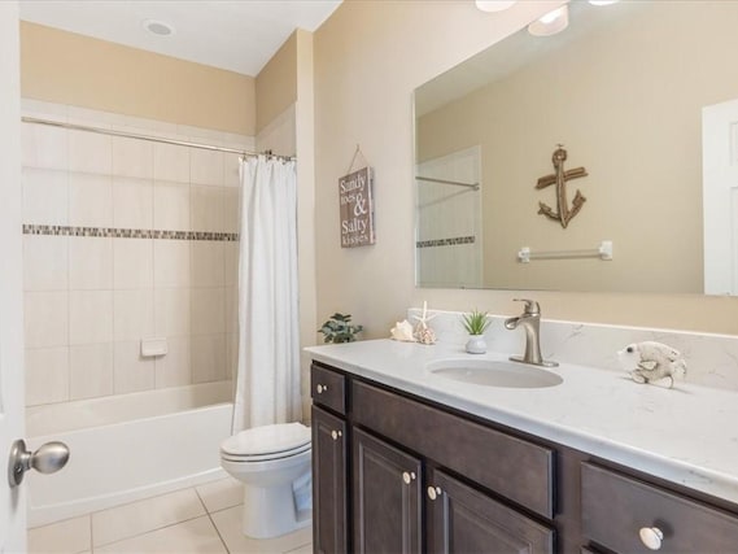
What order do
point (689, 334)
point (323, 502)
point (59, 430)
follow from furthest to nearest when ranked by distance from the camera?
point (59, 430) → point (323, 502) → point (689, 334)

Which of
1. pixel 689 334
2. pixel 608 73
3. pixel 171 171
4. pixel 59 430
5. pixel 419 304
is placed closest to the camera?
pixel 689 334

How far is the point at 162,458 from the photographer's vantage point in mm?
2255

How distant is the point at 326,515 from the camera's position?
1.43 m

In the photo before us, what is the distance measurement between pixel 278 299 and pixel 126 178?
1.45 m

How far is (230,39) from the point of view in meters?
2.77

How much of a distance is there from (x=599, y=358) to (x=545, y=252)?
1.24 ft

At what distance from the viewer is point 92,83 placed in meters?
2.75

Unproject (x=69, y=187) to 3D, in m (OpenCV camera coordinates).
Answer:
(-1.97, -0.59, 2.67)

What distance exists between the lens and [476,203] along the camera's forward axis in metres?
1.62

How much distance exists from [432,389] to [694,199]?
2.66 feet

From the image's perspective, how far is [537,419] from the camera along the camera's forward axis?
77 centimetres

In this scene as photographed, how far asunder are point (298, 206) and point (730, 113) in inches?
82.4

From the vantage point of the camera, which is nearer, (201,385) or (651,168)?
(651,168)

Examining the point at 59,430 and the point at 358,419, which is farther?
the point at 59,430

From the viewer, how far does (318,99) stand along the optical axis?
260cm

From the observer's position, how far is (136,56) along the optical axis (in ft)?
9.45

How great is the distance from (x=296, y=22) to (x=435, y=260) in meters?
1.85

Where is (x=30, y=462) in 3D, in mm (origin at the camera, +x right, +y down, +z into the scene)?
(-520, 285, 625)

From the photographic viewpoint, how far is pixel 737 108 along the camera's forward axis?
3.19 ft

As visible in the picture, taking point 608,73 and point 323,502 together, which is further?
point 323,502

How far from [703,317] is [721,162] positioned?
37 cm

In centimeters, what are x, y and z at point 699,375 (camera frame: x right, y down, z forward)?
(78, 23, 98)
